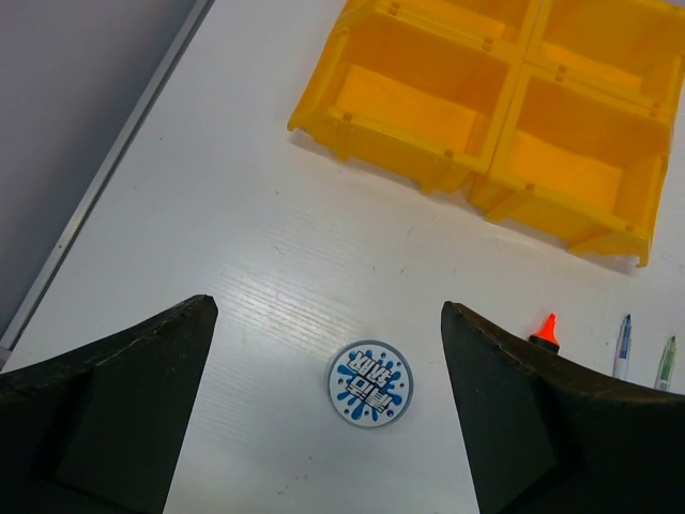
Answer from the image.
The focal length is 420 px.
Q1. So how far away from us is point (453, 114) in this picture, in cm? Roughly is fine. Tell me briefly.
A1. The camera is separated from point (453, 114) by 43 centimetres.

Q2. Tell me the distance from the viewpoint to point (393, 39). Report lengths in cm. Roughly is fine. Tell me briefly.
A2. The range from the camera to point (393, 39) is 39 centimetres.

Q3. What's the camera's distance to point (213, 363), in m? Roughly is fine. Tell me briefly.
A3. The camera is separated from point (213, 363) by 0.37 metres.

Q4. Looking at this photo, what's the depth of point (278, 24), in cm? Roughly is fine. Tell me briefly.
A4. Along the camera's viewing axis, point (278, 24) is 45 centimetres out.

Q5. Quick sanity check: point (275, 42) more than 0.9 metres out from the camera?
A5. no

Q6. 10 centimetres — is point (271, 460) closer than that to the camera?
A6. no

